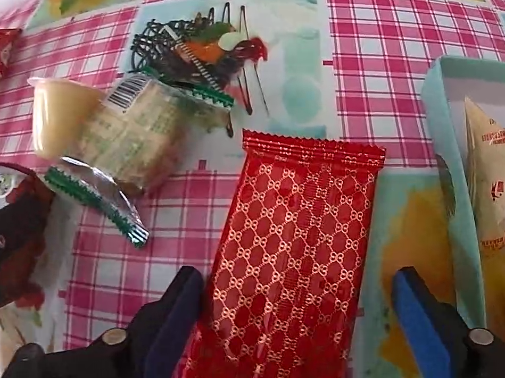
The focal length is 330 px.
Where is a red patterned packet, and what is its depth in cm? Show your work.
Pixel: (288, 282)
Opposite edges: (210, 274), (357, 299)
Span in the image = √((357 - 210)² + (299 - 274)²) = 149 px
Real span ≈ 5.5 cm
Depth = focal length × real span / span in the image = 330 × 5.5 / 149 = 12.2 cm
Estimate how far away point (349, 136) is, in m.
0.15
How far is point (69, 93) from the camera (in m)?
0.12
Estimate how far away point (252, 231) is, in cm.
12.2
